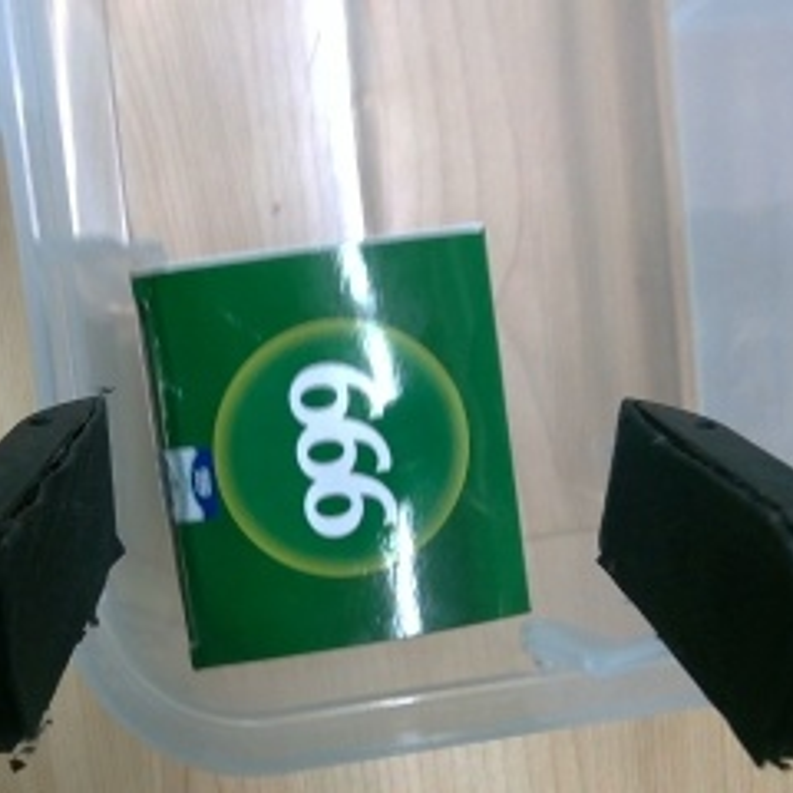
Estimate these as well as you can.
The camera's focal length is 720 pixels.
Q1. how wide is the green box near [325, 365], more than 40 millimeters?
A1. yes

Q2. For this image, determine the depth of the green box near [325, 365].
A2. 14.7 centimeters

